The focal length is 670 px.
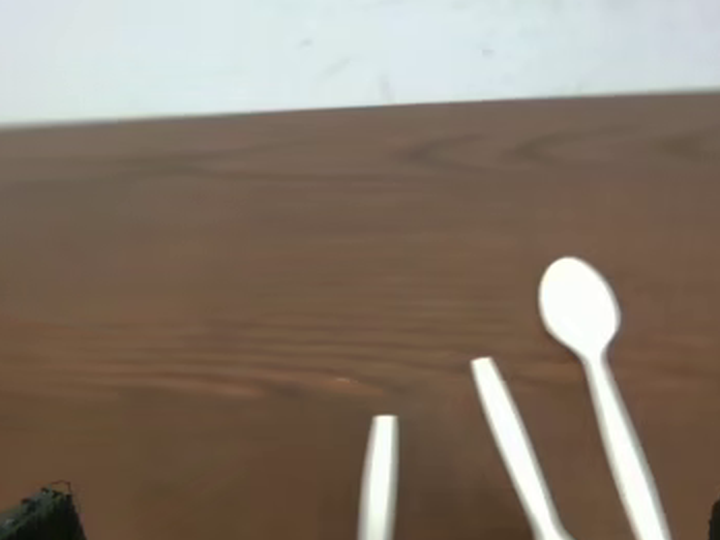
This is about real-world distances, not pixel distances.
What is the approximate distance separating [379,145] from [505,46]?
0.436 ft

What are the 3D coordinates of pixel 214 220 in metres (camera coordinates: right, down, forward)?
(-0.101, -0.034, 0.473)

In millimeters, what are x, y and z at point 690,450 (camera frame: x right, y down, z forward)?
(143, 78, 281)

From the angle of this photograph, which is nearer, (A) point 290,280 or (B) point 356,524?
(B) point 356,524

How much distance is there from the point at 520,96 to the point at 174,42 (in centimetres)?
29.4

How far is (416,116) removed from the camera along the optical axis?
1.894ft

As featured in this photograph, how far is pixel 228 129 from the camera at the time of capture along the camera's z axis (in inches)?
23.34

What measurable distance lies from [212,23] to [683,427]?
464mm

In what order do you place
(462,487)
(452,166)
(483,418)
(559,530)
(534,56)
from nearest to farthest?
(559,530)
(462,487)
(483,418)
(452,166)
(534,56)

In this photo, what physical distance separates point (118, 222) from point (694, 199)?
1.293 ft

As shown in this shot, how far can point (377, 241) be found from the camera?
1.417 feet

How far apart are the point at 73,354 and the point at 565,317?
267 mm

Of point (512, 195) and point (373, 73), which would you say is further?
point (373, 73)

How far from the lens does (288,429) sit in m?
0.31

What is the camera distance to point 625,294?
14.44 inches

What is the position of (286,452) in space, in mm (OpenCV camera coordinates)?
(-33, 82, 303)

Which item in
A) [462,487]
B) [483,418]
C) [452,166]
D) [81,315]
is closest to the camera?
[462,487]

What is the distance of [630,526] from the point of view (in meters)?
0.26

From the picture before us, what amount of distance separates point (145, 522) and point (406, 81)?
1.365 ft

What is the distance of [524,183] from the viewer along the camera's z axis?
47.2cm

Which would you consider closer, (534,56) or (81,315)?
(81,315)

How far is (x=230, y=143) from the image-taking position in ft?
1.87

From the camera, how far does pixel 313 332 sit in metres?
0.37
